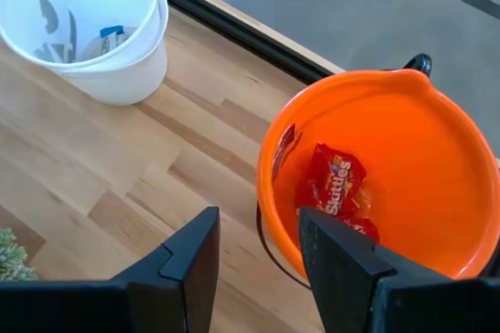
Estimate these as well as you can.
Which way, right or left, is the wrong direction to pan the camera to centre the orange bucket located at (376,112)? left
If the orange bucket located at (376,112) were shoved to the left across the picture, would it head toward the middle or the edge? the middle
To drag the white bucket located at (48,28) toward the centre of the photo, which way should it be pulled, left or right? right
